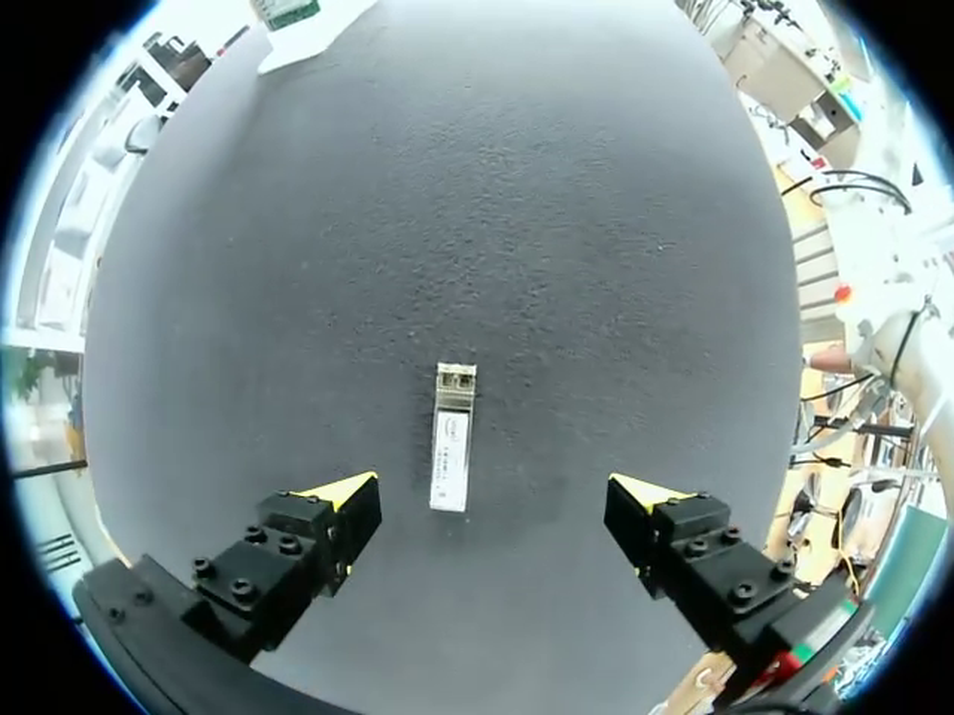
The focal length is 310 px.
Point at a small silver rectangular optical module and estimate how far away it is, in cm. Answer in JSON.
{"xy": [455, 391], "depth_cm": 10.9}
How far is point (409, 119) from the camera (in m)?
0.126
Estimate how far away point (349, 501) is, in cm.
8.2
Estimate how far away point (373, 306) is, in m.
0.118
